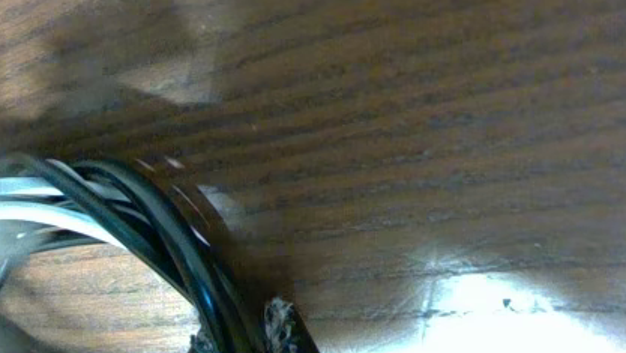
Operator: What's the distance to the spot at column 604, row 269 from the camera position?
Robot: around 81 millimeters
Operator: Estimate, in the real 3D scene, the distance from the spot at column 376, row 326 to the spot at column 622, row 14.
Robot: around 60 millimeters
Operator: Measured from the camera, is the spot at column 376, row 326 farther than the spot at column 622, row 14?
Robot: yep
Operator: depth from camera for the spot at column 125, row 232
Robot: around 82 millimeters
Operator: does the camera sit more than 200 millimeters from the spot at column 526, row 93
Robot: nope
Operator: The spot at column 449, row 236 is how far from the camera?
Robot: around 83 millimeters
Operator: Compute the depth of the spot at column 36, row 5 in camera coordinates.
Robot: around 82 millimeters
